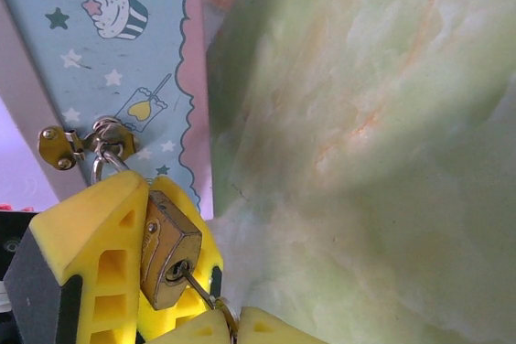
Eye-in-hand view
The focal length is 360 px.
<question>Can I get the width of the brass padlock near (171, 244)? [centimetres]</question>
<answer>1.7 cm.</answer>
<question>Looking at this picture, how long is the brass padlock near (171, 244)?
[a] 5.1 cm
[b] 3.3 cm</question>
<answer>[b]</answer>
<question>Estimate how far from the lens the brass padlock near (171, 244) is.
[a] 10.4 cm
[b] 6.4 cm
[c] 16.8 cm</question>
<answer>[a]</answer>
